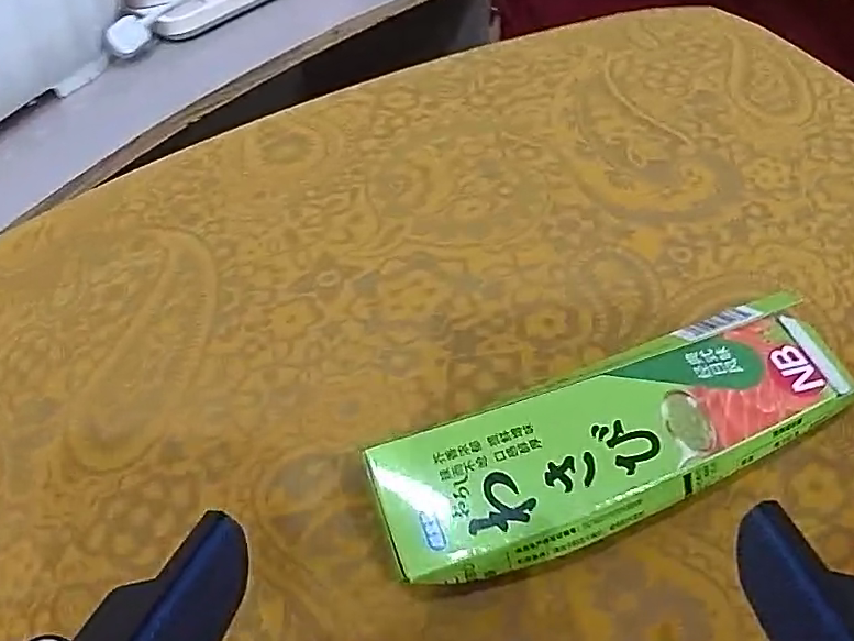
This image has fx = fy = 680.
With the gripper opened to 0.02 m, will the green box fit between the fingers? no
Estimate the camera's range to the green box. 0.194 m
